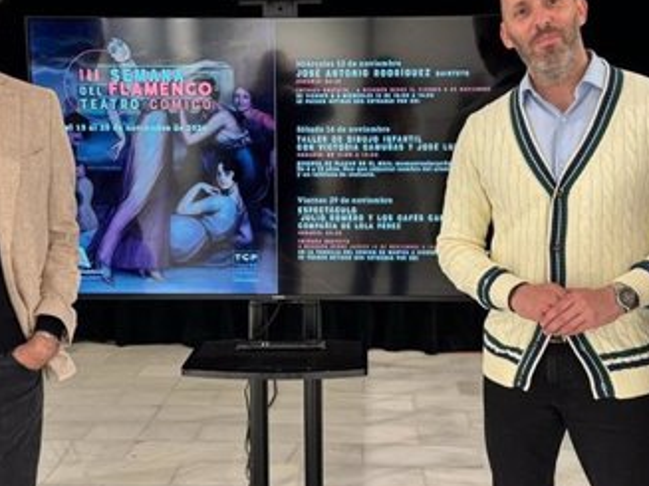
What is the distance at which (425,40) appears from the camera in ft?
7.87

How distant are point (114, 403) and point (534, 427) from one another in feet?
10.4

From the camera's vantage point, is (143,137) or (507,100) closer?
(507,100)

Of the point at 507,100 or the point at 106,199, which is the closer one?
the point at 507,100

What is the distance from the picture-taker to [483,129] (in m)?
1.99

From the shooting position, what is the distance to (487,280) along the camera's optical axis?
1.89 m

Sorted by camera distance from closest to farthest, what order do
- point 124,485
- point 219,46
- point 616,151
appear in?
point 616,151 < point 219,46 < point 124,485

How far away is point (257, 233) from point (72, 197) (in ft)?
1.80

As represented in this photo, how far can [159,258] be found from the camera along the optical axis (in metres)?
2.45

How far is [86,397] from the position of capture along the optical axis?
4.79 metres

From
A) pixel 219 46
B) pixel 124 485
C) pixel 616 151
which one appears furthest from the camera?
pixel 124 485

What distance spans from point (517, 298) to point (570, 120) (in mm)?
391

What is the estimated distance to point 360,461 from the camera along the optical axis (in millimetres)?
3859

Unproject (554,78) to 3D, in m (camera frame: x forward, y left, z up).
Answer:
(1.88, -0.47, 0.33)

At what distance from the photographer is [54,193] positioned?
202 cm

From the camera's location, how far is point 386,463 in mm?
3825

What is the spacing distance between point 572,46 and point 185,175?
105 centimetres

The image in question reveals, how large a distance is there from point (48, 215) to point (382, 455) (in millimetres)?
2289

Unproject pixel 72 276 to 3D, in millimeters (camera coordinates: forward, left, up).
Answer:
(2021, 545, -73)

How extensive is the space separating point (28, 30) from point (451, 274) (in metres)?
1.27

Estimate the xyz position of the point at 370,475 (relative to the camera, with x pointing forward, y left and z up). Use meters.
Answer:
(3.70, -0.18, -0.92)

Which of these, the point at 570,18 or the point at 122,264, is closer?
the point at 570,18

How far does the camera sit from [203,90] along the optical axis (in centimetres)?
239
